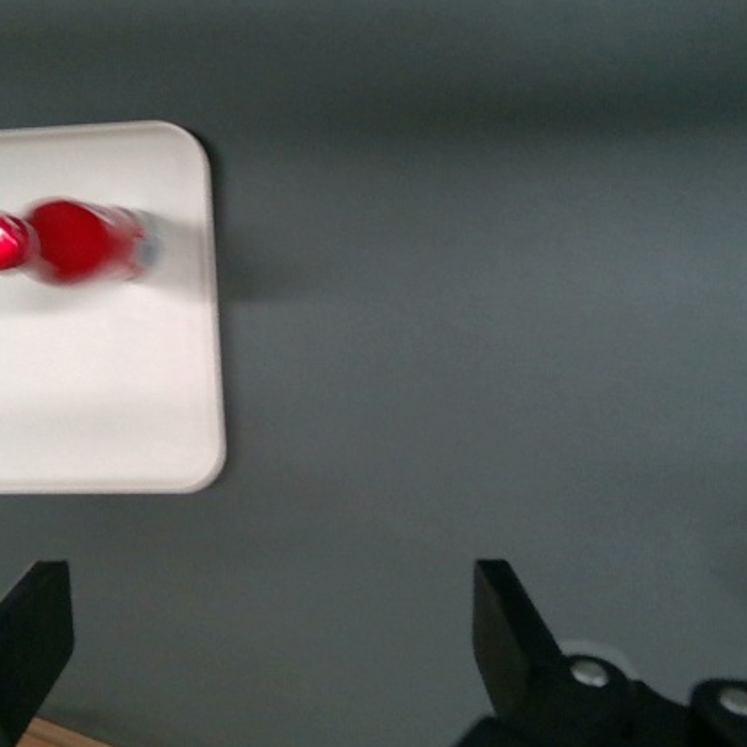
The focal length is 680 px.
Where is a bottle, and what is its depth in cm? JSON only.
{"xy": [69, 241], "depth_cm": 35.9}
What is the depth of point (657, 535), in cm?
49.0
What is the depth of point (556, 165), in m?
0.464
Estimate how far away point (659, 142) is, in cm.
45.8
